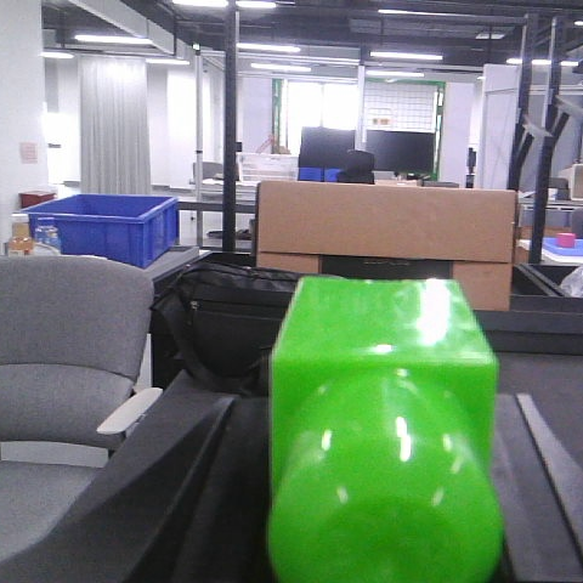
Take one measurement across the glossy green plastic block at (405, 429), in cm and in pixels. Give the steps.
Real size ≈ 3.1 cm
Opposite edges: (272, 429), (492, 429)
Size in pixels = 492 - 272 = 220 px
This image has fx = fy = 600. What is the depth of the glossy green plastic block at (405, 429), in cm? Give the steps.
Distance from the camera = focal length × real size / size in pixels = 600 × 3.1 / 220 = 8.5 cm
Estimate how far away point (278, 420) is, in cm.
8.4
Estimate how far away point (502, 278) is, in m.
1.056
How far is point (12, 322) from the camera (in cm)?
123.4
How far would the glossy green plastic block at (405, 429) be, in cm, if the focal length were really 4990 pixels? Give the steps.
Distance from the camera = focal length × real size / size in pixels = 4990 × 3.1 / 220 = 70.3 cm
